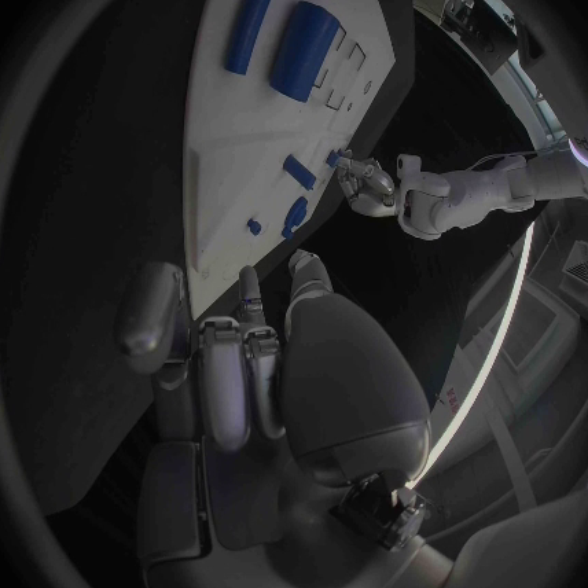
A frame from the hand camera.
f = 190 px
Answer this for the image: the point at [193, 297] closer to the camera than the point at [136, 234]? True or false? Answer: False
Answer this for the image: the point at [243, 182] closer to the camera than the point at [374, 129]? True or false? Answer: True
Answer this for the image: the point at [221, 144] closer to the camera than the point at [215, 290]? True or false? Answer: True
Would you say the point at [153, 239] sits under 50 millimeters away from the camera? True or false? Answer: False
